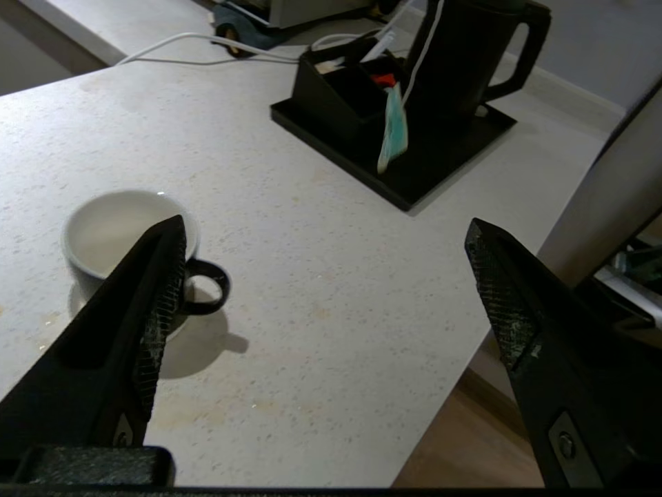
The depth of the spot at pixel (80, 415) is 2.5 in.
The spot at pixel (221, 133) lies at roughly 22.6 in from the camera.
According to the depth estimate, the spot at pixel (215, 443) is 12.6 in from the camera.
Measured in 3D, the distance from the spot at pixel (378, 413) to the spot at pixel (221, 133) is 15.6 in.
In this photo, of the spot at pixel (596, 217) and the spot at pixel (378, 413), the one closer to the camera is the spot at pixel (378, 413).
